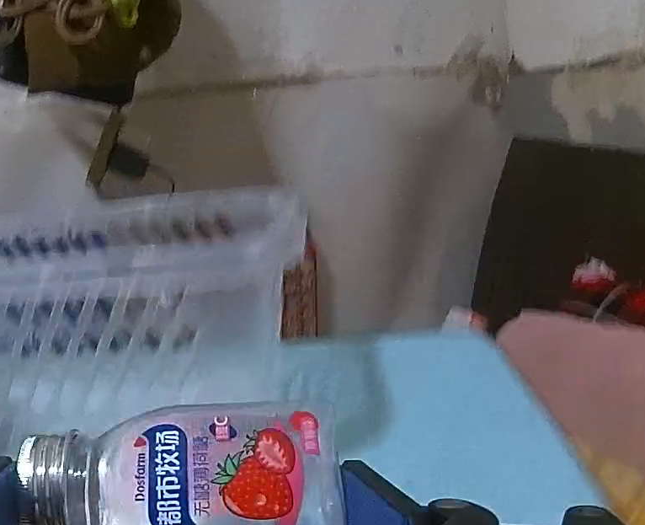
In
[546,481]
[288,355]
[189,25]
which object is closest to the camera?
[546,481]

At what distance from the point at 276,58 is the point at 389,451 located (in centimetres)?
92.2

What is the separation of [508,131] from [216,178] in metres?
0.65

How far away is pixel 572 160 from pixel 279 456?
1151mm

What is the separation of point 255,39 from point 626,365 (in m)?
0.81

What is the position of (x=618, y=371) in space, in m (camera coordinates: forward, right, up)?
(0.747, 0.392, -0.128)

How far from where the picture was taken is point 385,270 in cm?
128.1

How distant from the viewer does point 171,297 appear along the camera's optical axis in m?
0.28

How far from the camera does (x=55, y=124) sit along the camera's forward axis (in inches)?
38.70

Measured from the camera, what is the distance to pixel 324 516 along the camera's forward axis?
0.378ft

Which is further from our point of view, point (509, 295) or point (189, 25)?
point (509, 295)

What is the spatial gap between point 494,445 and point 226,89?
900 mm

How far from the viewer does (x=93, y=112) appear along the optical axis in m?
1.01

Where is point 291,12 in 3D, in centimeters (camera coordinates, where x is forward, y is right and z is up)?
(111.0, -4.0, 46.6)

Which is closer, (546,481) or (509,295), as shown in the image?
(546,481)

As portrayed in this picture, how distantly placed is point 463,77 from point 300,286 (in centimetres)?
56.4

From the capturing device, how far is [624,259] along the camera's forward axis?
0.97m

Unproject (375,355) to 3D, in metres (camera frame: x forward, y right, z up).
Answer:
(0.463, 0.040, -0.068)

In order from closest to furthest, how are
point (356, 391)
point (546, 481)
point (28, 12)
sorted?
1. point (546, 481)
2. point (356, 391)
3. point (28, 12)

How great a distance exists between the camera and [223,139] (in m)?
1.10

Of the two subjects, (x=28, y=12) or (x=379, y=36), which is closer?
(x=28, y=12)

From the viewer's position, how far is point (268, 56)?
110.9cm

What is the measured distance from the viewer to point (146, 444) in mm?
118
